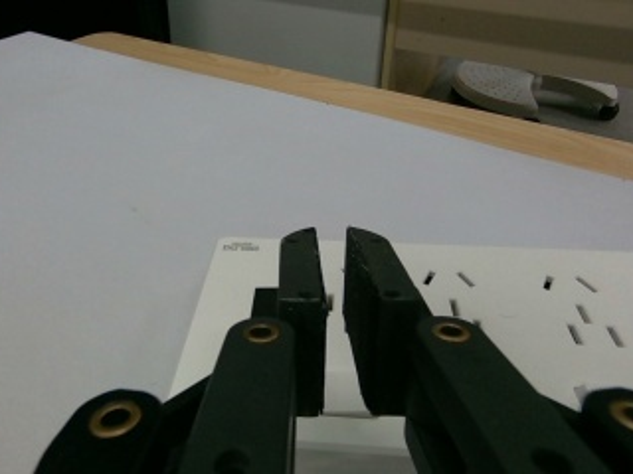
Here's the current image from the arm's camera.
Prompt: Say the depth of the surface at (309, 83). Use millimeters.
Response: 422 mm

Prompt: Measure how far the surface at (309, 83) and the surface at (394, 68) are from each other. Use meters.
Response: 1.095 m

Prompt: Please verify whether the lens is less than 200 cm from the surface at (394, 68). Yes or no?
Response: yes

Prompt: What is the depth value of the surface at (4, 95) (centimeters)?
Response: 35.4 cm

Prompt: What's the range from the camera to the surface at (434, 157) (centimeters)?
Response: 27.9 cm

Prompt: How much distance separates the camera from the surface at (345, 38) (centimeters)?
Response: 136.3 cm

